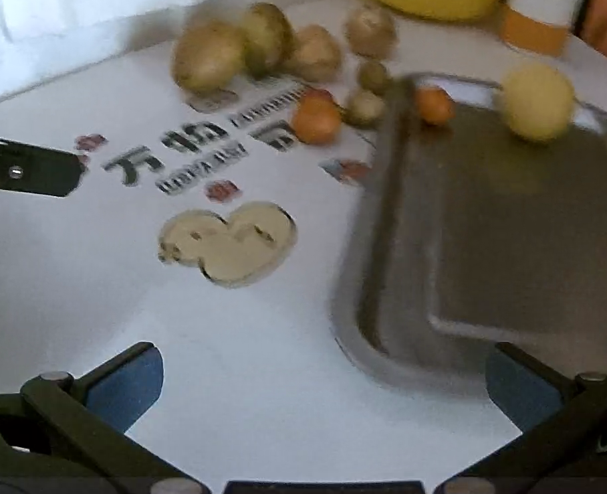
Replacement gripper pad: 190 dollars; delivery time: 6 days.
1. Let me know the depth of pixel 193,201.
27.5 cm
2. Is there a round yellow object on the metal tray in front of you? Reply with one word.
Yes
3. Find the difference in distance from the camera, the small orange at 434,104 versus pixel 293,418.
15.3 cm
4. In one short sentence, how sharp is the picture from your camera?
The picture is rather blurry, with soft edges and little fine detail.
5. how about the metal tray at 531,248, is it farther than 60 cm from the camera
no
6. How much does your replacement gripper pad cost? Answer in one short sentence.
The replacement gripper pad costs 190 dollars.
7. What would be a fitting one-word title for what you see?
Tabletop
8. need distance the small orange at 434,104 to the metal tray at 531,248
13.6 cm
